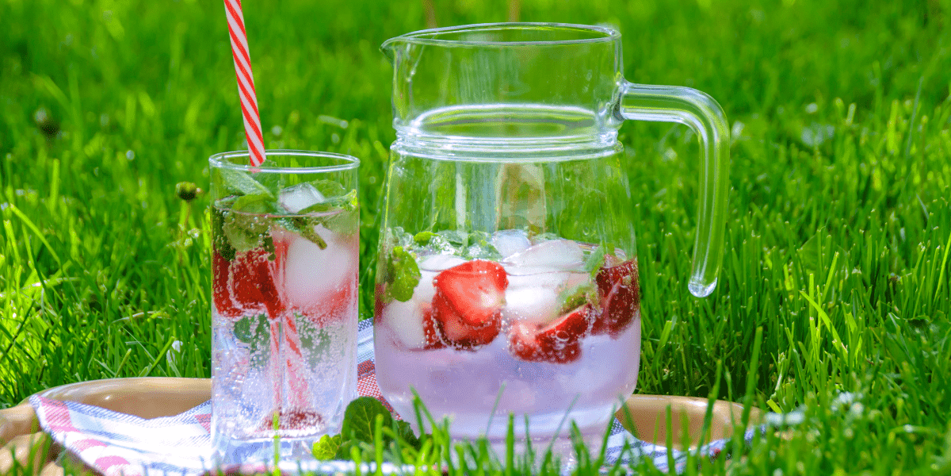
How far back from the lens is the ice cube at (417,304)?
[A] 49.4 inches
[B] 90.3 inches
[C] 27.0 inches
[C] 27.0 inches
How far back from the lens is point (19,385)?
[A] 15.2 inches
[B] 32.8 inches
[B] 32.8 inches
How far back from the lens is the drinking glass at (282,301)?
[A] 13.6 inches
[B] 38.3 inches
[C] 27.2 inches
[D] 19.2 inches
[C] 27.2 inches
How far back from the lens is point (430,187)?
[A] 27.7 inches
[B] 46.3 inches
[A] 27.7 inches
